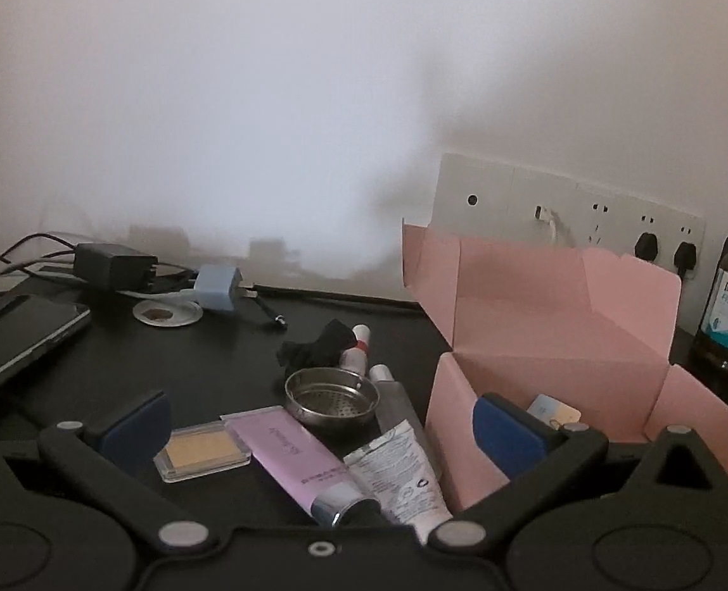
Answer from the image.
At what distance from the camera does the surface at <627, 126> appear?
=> 0.486 meters
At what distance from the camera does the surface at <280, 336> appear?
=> 0.359 meters
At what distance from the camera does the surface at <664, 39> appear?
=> 0.456 meters
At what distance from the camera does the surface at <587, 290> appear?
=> 0.366 meters
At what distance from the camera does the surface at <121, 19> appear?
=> 0.370 meters
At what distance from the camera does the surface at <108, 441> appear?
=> 0.092 meters
